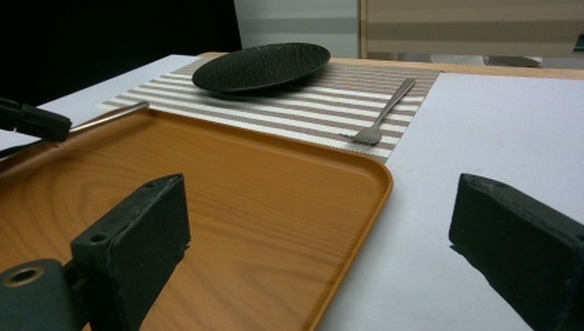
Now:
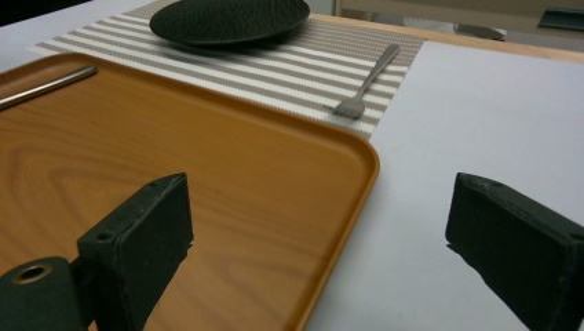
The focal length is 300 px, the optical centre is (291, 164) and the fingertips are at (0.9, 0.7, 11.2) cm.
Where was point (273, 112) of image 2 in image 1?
[296, 143]
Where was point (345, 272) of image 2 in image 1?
[360, 279]
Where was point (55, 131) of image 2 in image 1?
[115, 169]
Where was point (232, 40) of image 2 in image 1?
[261, 86]
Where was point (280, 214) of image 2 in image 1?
[301, 229]
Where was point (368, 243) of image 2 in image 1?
[383, 253]
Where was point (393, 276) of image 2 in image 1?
[407, 282]
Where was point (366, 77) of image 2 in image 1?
[383, 108]
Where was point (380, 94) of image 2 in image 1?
[397, 122]
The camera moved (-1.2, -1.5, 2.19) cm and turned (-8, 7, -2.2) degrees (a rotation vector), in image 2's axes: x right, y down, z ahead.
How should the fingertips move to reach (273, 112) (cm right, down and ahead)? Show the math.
Match in image 1: (296, 143)
Lens distortion: small
Without the rotation = (296, 143) rotated by (8, -7, 2.2) degrees = (261, 99)
Disparity in y = 99 - 112 = -13 px
Pixels from centre = 99 - 164 = -65 px
Depth = (focal length * move down - pixels from centre * move ahead) / disparity = (300 * (-1.5) - (-65) * 2.19) / (-13) = (-450 - (-142.35)) / (-13) = -307.65 / (-13) = 23.7 cm
Right of the camera = (x - centre x) * depth / focal length = (273 - 291) * 23.7 / 300 = -1.4 cm
Down from the camera = (y - centre y) * depth / focal length = (112 - 164) * 23.7 / 300 = -4.1 cm
Offset = (right, down, depth) - fingertips = (-1.4, -4.1, 23.7) - (0.9, 0.7, 11.2) = (-2.3, -4.8, 12.5) cm
Would the fingertips close on that exact spot? no
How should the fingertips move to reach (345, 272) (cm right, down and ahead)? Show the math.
Match in image 1: (360, 279)
Lens distortion: small
Without the rotation = (360, 279) rotated by (8, -7, 2.2) degrees = (317, 233)
Disparity in y = 233 - 272 = -39 px
Pixels from centre = 233 - 164 = 69 px
Depth = (focal length * move down - pixels from centre * move ahead) / disparity = (300 * (-1.5) - 69 * 2.19) / (-39) = (-450 - 151.11) / (-39) = -601.11 / (-39) = 15.4 cm
Right of the camera = (x - centre x) * depth / focal length = (345 - 291) * 15.4 / 300 = 2.8 cm
Down from the camera = (y - centre y) * depth / focal length = (272 - 164) * 15.4 / 300 = 5.5 cm
Offset = (right, down, depth) - fingertips = (2.8, 5.5, 15.4) - (0.9, 0.7, 11.2) = (1.9, 4.8, 4.2) cm
Would the fingertips close on that exact spot? no
